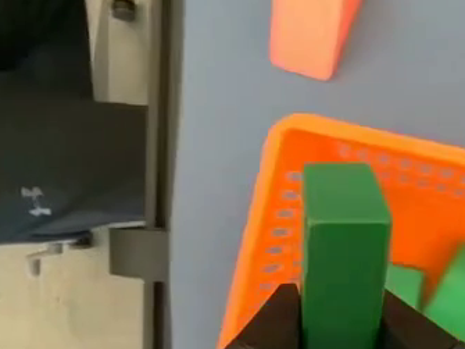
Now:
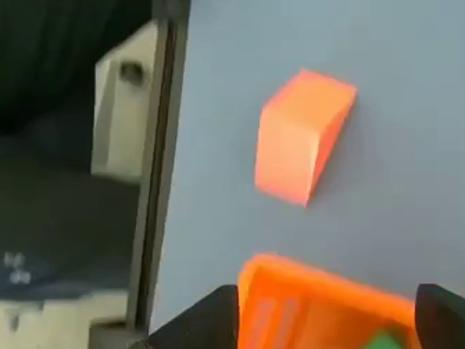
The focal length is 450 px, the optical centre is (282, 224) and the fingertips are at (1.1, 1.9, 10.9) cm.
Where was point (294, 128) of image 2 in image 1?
out of view
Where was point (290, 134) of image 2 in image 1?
out of view
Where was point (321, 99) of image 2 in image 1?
out of view
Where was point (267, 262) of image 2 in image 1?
[297, 122]
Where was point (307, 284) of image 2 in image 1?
[341, 142]
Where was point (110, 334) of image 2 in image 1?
[129, 236]
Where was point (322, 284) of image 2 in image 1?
[357, 141]
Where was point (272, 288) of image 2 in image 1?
[304, 153]
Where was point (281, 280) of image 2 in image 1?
[314, 141]
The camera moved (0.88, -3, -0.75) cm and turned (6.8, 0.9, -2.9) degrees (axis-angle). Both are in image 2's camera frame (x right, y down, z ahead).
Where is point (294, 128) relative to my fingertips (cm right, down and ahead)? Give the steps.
In image 1: out of view, so can't triangulate
Estimated depth ≈ 18.8 cm
Right of the camera = (x − centre x) × depth / focal length = (294 − 282) × 18.8 / 450 = 0.5 cm
Down from the camera = (y − centre y) × depth / focal length = (128 − 224) × 18.8 / 450 = -4.0 cm
Offset = (right, down, depth) − fingertips = (0.5, -4.0, 18.8) − (1.1, 1.9, 10.9) = (-0.6, -5.9, 7.9) cm
Between the fingers? no
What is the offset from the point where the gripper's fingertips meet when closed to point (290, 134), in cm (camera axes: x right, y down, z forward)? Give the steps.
In image 1: out of view, so can't triangulate
Estimated depth ≈ 19.1 cm
Right of the camera = (x − centre x) × depth / focal length = (290 − 282) × 19.1 / 450 = 0.3 cm
Down from the camera = (y − centre y) × depth / focal length = (134 − 224) × 19.1 / 450 = -3.8 cm
Offset = (right, down, depth) − fingertips = (0.3, -3.8, 19.1) − (1.1, 1.9, 10.9) = (-0.8, -5.7, 8.2) cm
Between the fingers? no
